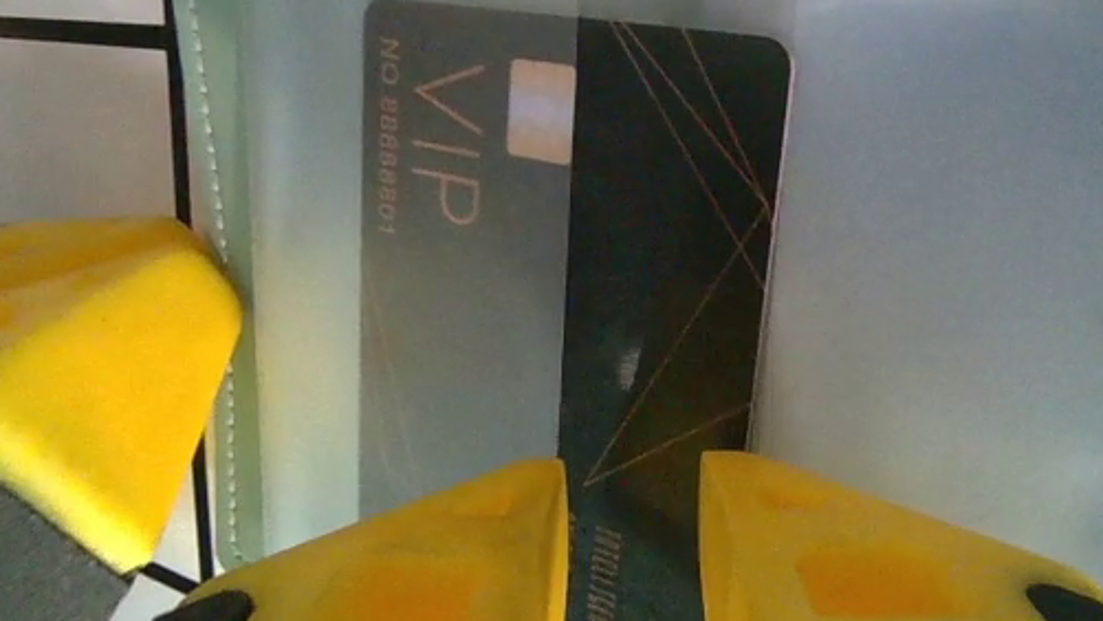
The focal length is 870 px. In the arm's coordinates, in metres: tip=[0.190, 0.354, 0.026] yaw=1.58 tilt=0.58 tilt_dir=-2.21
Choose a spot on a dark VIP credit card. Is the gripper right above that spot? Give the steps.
Dark VIP credit card: at (569, 241)
Spot straight below the gripper: (665, 471)
Offset right in the image ≈ -0.012 m
Offset up in the image ≈ 0.026 m
Image right, in the arm's axes = (cos(yaw), sin(yaw)) = (cos(1.58), sin(1.58)) = (-0.009, 1.000)
Image up, in the arm's axes = (-sin(yaw), cos(yaw)) = (-1.000, -0.009)
Move = offset right × image right + offset up × image up = -0.012 × (-0.009, 1.000) + 0.026 × (-1.000, -0.009) = (-0.026, -0.012) m
Goal = tip + move = (0.190, 0.354) + (-0.026, -0.012) = (0.164, 0.342) m
Length of the move = √((-0.026)² + (-0.012)²) = 0.029 m
Lined up (within 0.02 m)? 0.029 ≥ 0.02, so no
